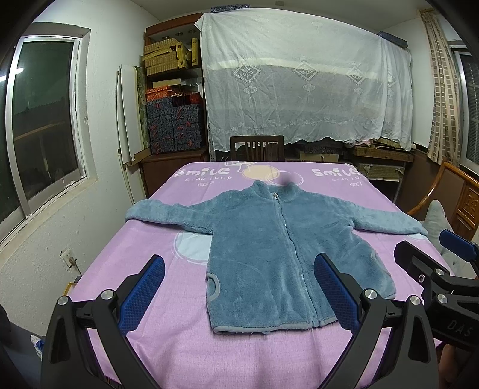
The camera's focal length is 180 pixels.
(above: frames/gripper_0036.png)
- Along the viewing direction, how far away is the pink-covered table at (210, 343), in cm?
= 19.5
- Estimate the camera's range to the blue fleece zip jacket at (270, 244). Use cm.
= 36.2
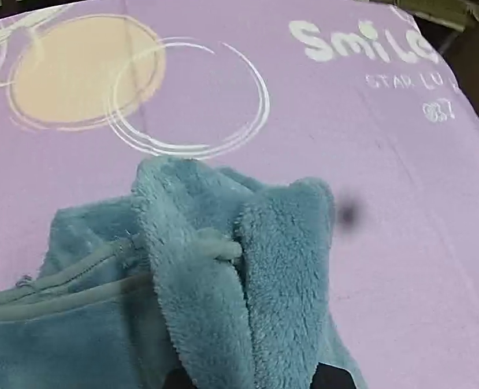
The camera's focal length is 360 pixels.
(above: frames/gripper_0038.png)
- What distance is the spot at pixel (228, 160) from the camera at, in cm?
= 28.3
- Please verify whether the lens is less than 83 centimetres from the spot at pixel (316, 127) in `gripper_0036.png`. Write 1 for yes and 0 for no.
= 0
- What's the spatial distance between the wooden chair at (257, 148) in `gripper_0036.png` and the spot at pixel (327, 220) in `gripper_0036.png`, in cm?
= 81.7
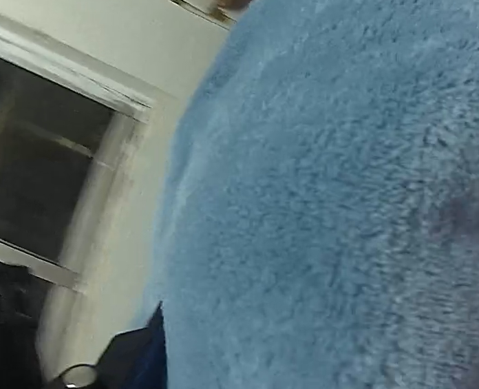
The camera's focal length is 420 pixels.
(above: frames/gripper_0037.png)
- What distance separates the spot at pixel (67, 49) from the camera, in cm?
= 109.4
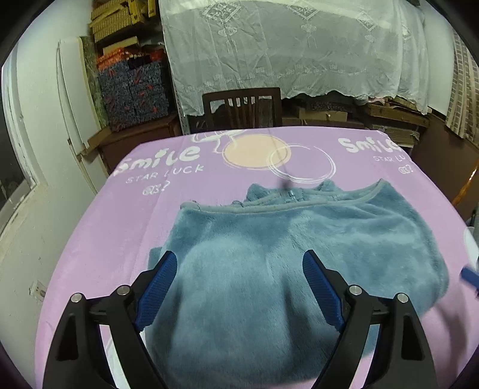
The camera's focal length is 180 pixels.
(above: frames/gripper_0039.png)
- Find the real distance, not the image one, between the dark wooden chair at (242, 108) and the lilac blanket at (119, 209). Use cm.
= 72.2
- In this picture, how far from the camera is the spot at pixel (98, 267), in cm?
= 20.2
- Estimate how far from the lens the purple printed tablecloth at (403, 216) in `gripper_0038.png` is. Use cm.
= 29.6
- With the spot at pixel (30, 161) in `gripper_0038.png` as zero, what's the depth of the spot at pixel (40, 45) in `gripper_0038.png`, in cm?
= 5.6
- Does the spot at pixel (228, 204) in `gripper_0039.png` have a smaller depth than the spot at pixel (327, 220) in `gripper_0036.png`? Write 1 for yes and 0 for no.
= 1
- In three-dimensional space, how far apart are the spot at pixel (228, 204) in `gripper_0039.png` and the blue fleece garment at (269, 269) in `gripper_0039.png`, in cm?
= 14.7
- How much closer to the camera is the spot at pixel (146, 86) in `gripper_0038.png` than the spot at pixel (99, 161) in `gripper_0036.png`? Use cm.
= 69.2
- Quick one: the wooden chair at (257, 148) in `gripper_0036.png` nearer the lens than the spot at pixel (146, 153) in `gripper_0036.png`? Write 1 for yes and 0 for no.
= 1
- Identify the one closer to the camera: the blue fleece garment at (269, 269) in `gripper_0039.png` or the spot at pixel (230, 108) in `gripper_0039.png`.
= blue fleece garment at (269, 269) in `gripper_0039.png`
